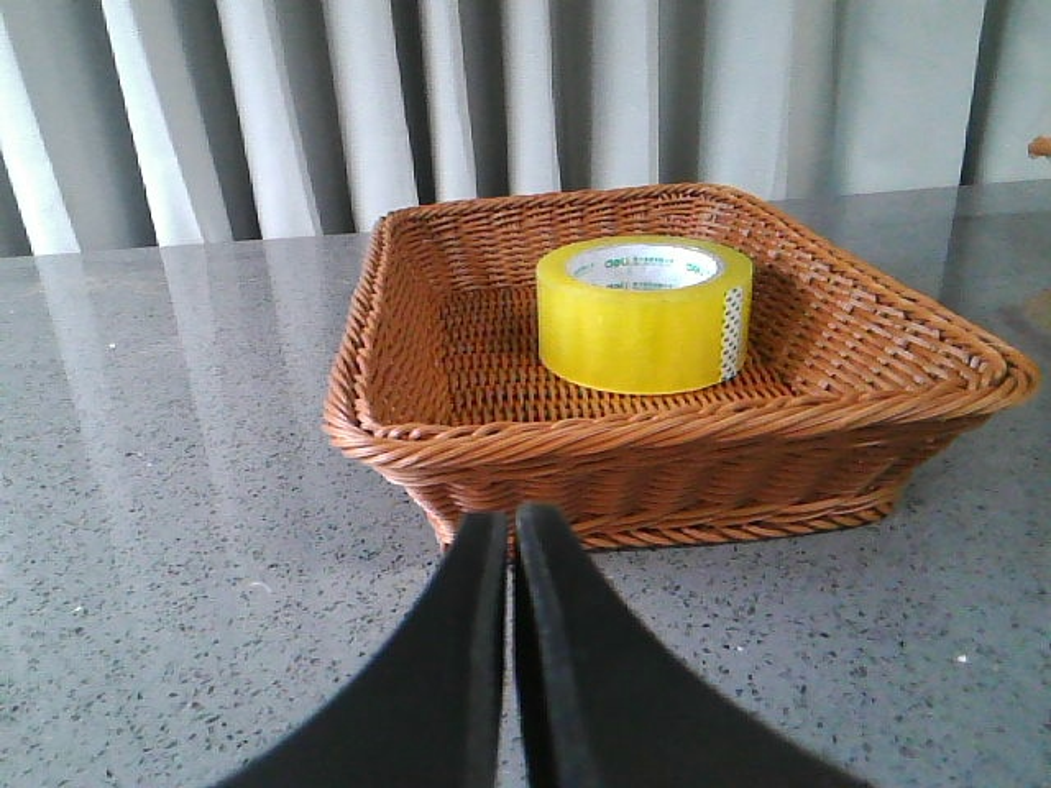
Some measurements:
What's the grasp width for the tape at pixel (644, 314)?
10.8cm.
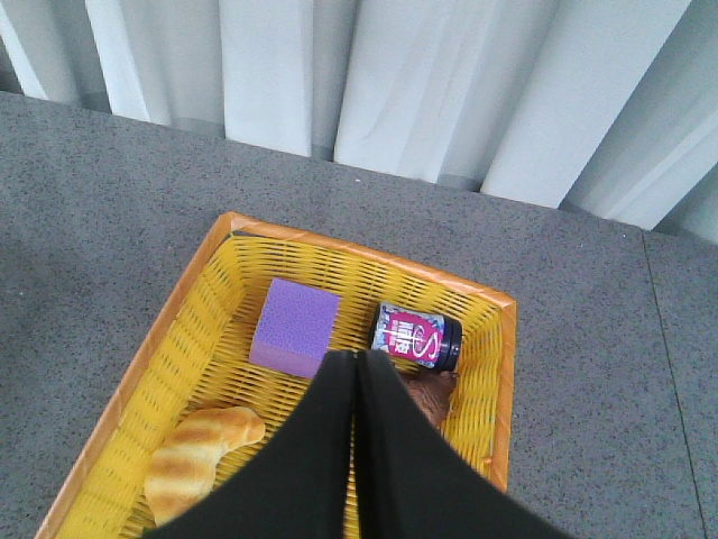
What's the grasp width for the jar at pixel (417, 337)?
4.5cm.
